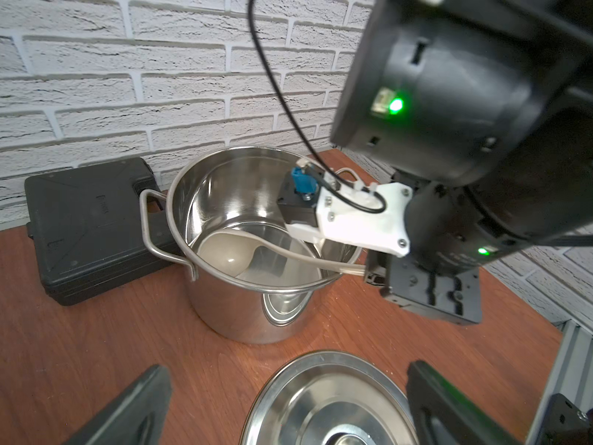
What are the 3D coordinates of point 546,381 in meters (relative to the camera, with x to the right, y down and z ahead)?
(0.436, 0.259, 0.440)

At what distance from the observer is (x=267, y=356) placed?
361 mm

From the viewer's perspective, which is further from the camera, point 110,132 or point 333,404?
point 110,132

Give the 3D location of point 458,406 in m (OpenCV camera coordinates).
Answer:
(0.045, 0.048, 0.069)

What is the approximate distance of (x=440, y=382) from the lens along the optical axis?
7.9cm

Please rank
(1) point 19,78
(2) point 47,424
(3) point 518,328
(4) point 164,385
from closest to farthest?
(4) point 164,385 < (2) point 47,424 < (1) point 19,78 < (3) point 518,328

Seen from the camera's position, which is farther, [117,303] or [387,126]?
[117,303]

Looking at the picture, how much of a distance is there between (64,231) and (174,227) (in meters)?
0.218

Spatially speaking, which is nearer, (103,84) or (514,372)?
(103,84)

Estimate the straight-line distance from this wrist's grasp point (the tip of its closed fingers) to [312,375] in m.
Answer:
0.300

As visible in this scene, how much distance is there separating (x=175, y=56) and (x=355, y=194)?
0.452 m

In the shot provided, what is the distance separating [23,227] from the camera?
40.9 cm

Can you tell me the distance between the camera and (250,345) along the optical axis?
0.365 m

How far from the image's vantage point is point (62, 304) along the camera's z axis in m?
0.338

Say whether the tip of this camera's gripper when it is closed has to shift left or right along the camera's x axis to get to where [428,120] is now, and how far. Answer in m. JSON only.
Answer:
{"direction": "right", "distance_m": 0.053}

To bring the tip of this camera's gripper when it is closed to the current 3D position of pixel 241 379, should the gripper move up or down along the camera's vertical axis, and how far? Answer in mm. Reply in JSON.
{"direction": "down", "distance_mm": 148}

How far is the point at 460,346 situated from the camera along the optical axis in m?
0.445

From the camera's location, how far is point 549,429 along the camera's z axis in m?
0.383

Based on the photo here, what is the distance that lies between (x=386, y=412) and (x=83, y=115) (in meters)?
0.635

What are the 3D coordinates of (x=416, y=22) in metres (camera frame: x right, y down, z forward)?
(0.040, -0.062, 0.086)

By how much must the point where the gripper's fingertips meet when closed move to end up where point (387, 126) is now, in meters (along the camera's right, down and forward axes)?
(0.038, -0.088, 0.006)

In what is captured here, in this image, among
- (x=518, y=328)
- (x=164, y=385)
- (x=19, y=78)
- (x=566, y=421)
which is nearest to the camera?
(x=164, y=385)

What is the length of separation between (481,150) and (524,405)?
0.516 meters

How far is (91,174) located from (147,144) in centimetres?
11.2

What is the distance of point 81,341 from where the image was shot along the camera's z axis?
1.057 ft

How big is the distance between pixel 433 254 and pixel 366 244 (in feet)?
0.136

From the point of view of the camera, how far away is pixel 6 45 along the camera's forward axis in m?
0.322
